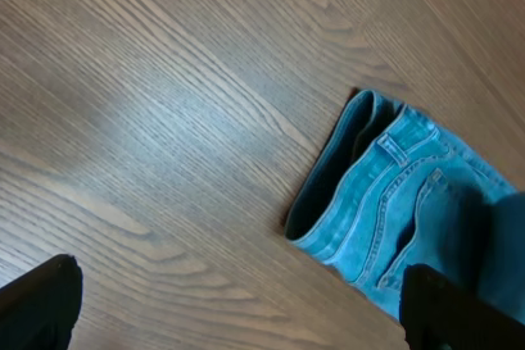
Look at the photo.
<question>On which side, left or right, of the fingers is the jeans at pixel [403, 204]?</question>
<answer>right</answer>
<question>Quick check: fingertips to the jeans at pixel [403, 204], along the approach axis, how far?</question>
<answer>approx. 28.7 centimeters</answer>
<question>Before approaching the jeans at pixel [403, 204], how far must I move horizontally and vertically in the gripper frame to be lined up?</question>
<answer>16.8 centimeters to the right, then 18.9 centimeters down</answer>
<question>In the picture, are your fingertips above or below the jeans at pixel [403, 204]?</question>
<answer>below</answer>
